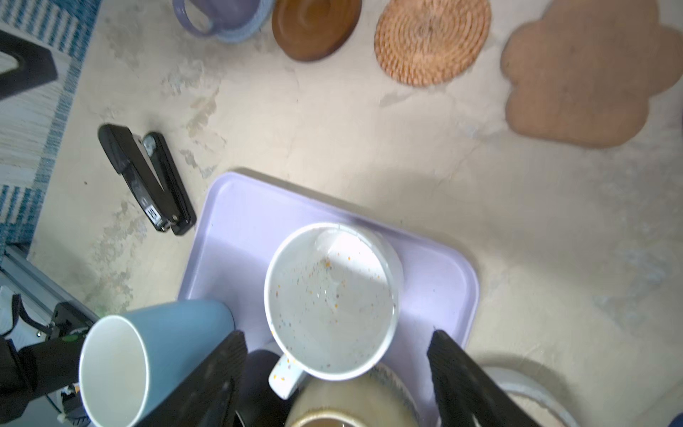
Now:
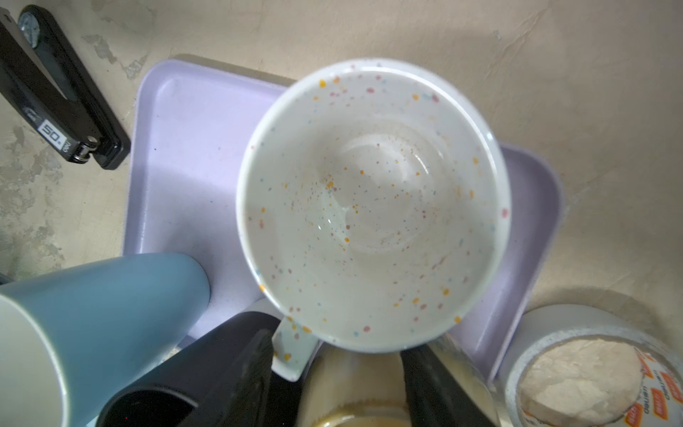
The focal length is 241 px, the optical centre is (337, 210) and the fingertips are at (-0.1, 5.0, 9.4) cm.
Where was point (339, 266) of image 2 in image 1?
[325, 324]
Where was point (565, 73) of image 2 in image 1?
[479, 199]
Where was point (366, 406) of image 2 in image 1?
[325, 411]
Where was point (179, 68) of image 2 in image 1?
[237, 177]
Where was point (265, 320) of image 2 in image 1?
[271, 355]
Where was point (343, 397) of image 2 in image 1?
[311, 406]
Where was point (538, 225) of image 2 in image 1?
[467, 301]
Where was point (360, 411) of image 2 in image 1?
[320, 414]
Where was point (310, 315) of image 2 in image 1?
[298, 353]
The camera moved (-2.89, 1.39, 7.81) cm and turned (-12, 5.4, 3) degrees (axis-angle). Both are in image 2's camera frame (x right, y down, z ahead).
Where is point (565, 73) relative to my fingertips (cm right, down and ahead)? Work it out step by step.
Match in image 1: (479, 199)
Lens distortion: small
With the camera's turn undone = (479, 199) rotated by (12, -5.4, -3) degrees = (452, 142)
Shift in x = 452 - 565 = -113 px
Pixels from centre = 452 - 337 = 115 px
Depth = (focal length * move right - pixels from centre * move ahead) / shift = (241 * (-2.89) - 115 * 7.81) / (-113) = (-696.49 - 898.15) / (-113) = -1594.64 / (-113) = 14.1 cm
Right of the camera ≈ 13.4 cm
Down from the camera ≈ -7.5 cm
Offset = (right, down, depth) - fingertips = (13.4, -7.5, 14.1) - (-0.1, 5.0, 9.4) = (13.5, -12.5, 4.7) cm
Between the fingers? no
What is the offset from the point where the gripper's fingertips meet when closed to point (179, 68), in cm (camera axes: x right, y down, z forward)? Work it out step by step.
Match in image 1: (237, 177)
Lens distortion: small, but non-square pixels can throw off triangulation
Estimated depth ≈ 18.6 cm
Right of the camera ≈ -12.2 cm
Down from the camera ≈ -10.3 cm
Offset = (right, down, depth) - fingertips = (-12.2, -10.3, 18.6) - (-0.1, 5.0, 9.4) = (-12.1, -15.3, 9.2) cm
Between the fingers? no
